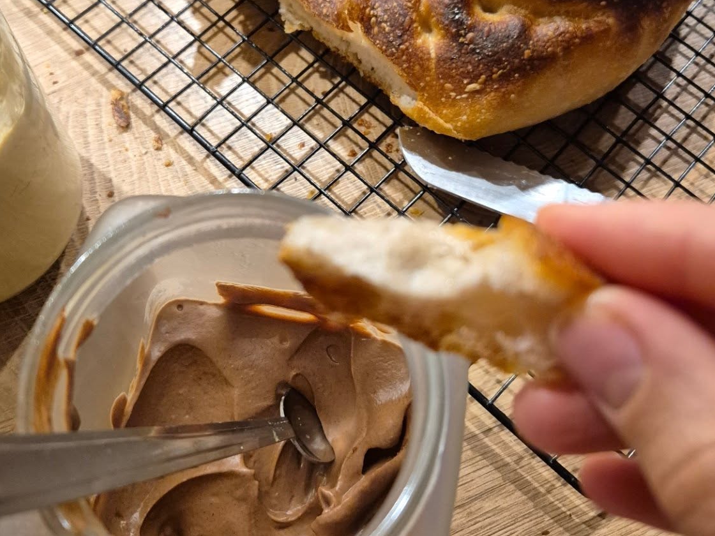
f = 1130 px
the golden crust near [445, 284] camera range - 20.8 centimetres
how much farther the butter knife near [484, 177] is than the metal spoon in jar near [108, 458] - 13.5 centimetres
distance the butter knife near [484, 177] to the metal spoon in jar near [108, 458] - 17.7 centimetres
